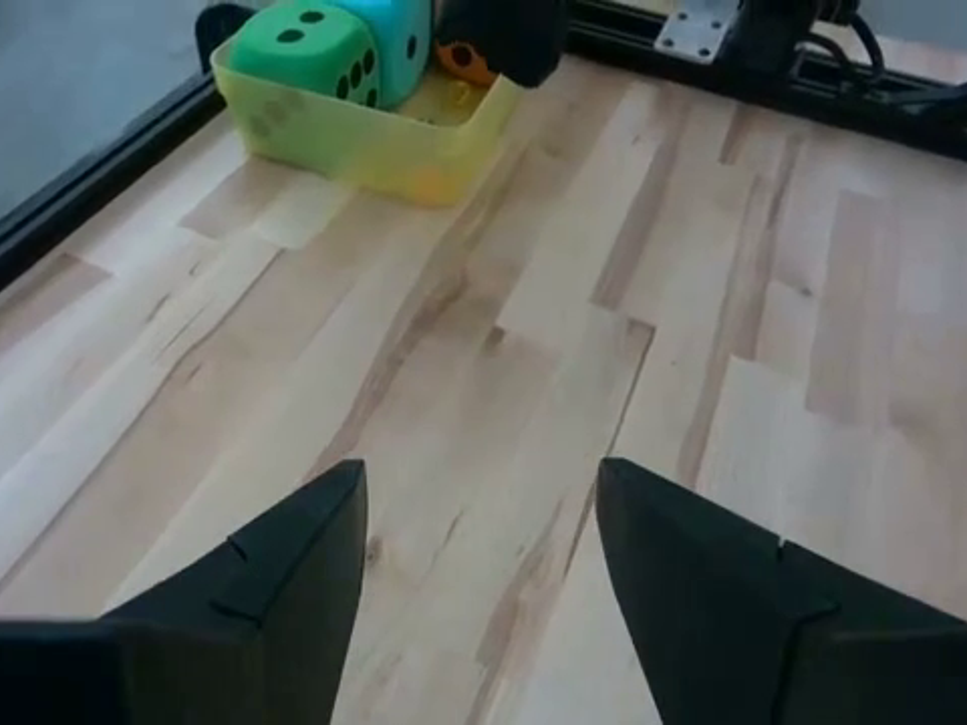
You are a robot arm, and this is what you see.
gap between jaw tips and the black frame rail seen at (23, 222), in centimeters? I estimate 40.4 cm.
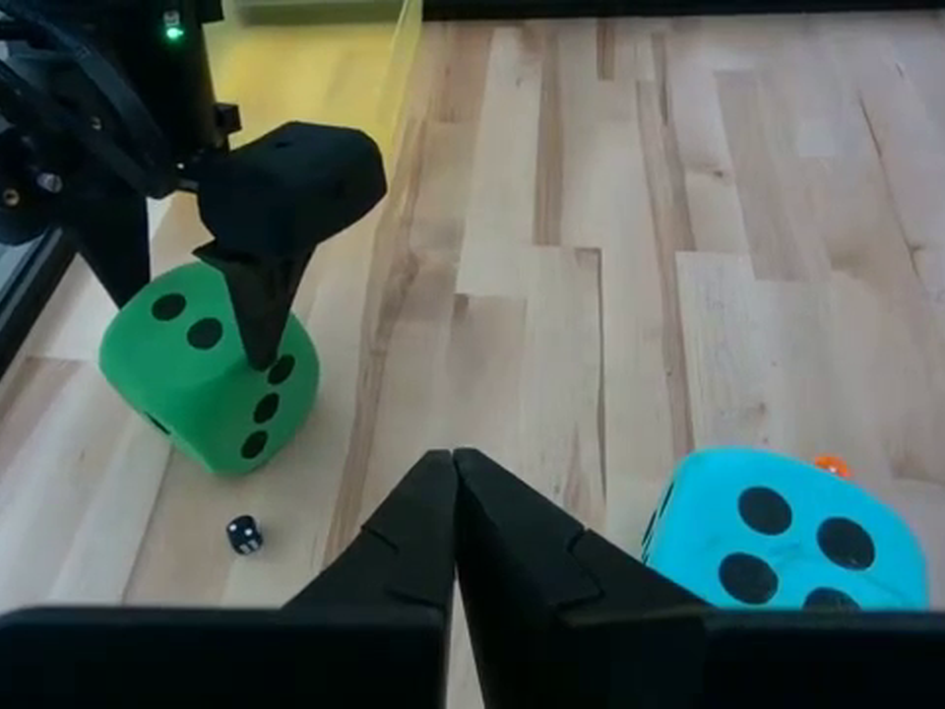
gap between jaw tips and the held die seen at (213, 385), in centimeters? I estimate 19.3 cm.
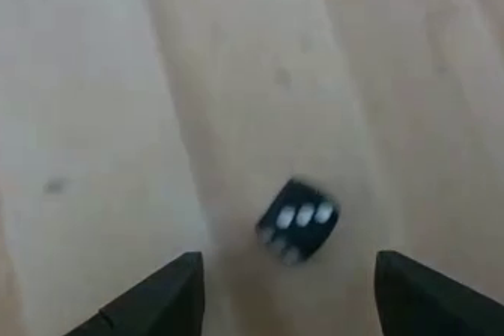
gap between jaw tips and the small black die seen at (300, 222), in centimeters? I estimate 1.1 cm.
